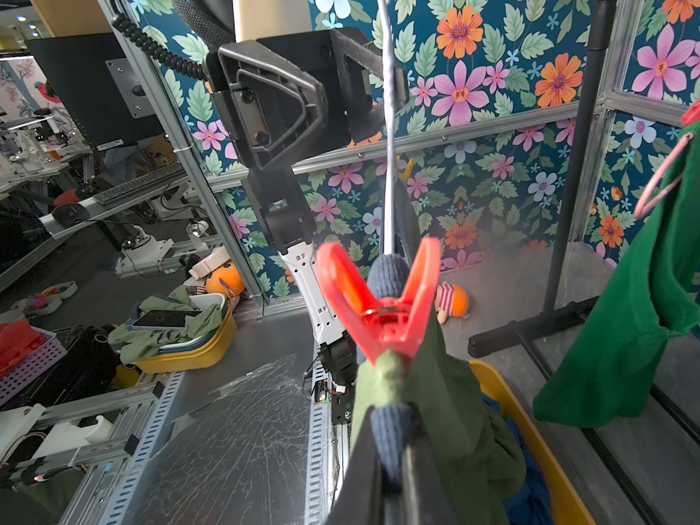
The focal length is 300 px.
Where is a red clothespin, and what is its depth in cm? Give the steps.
Position in the image: (365, 315)
Edges: (331, 307), (434, 301)
Apparent size = sqrt((434 - 331)^2 + (307 - 301)^2) = 103 px
Physical size: about 3.0 cm
Depth = focal length * physical size / apparent size = 300 * 3.0 / 103 = 8.7 cm
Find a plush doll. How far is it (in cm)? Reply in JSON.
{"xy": [451, 298], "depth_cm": 76.4}
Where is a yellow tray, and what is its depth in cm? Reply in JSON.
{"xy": [201, 358], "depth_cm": 76.0}
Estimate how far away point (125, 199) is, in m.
0.841
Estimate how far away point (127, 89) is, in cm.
70.6
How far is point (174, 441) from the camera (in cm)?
65.3
